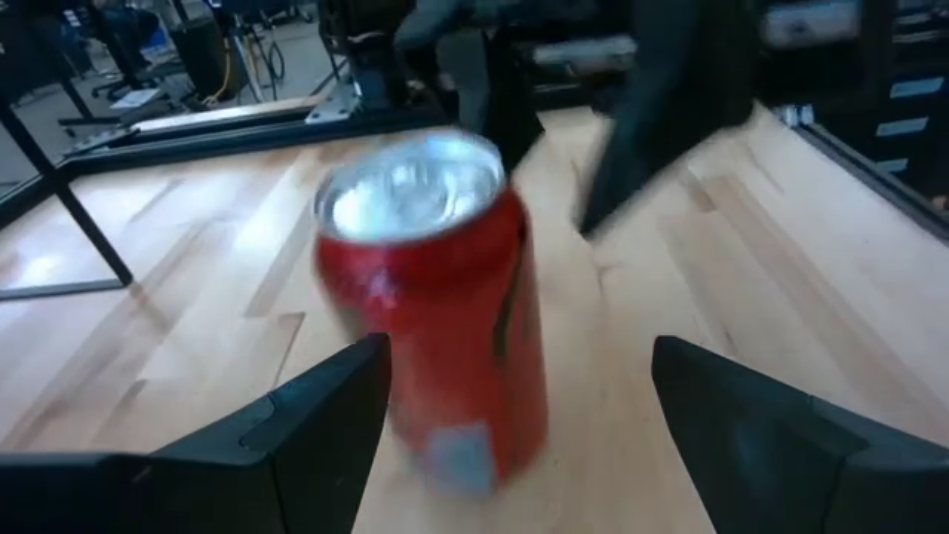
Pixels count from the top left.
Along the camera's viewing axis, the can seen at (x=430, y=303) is 12.0 centimetres out.
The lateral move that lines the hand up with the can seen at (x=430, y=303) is 2.2 centimetres left.
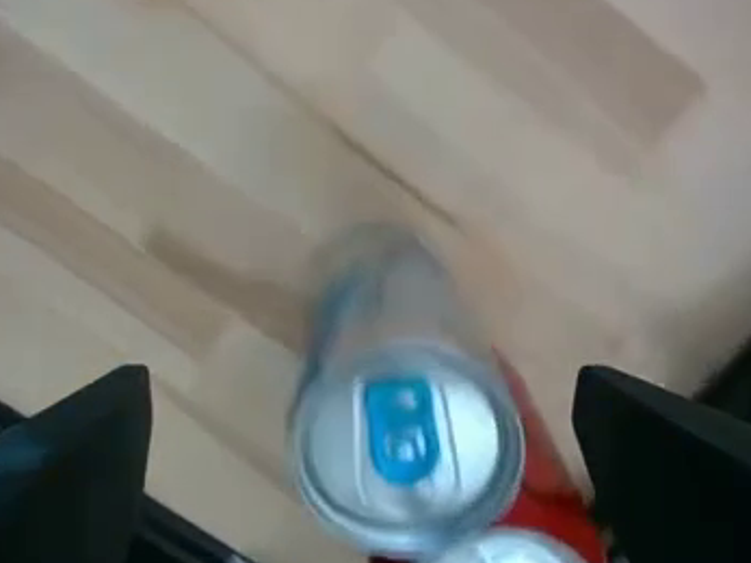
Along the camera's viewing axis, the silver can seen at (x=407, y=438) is 15.6 centimetres out.
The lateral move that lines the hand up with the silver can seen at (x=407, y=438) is 1.0 centimetres right.
